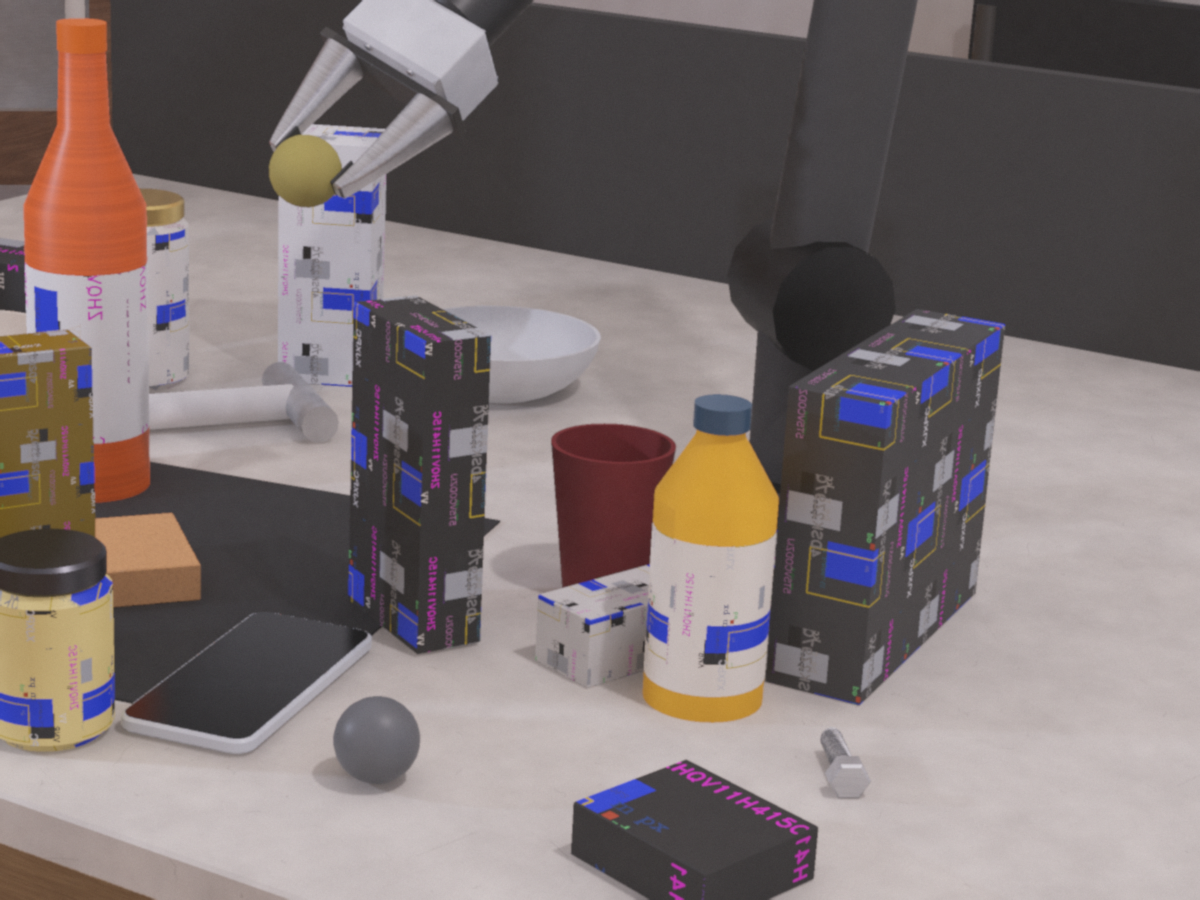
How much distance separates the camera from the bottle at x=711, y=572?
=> That's 120 centimetres.
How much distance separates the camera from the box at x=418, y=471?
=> That's 126 centimetres.
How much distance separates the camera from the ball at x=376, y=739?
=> That's 112 centimetres.
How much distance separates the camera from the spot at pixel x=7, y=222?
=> That's 219 centimetres.
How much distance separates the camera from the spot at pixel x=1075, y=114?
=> That's 191 centimetres.
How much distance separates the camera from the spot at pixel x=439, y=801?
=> That's 113 centimetres.
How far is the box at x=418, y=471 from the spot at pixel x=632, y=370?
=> Looks like 60 centimetres.
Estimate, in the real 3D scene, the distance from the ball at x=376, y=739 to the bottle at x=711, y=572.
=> Roughly 20 centimetres in a straight line.
